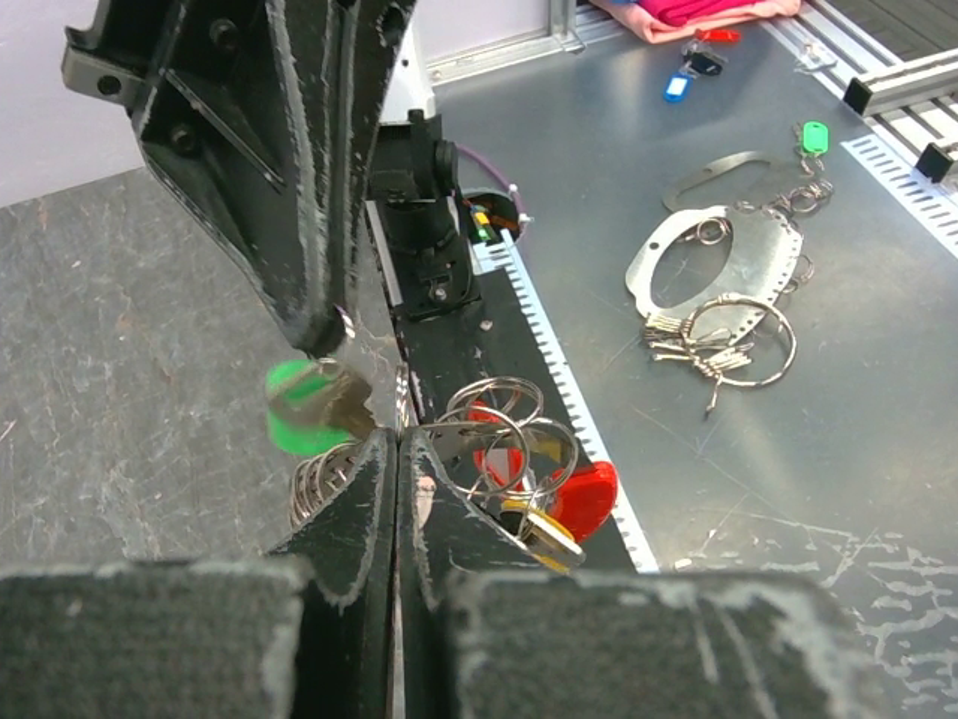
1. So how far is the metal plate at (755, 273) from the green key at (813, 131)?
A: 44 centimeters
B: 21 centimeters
B
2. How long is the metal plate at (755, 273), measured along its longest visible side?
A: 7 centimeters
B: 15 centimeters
B
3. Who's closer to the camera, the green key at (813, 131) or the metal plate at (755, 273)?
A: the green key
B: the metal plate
B
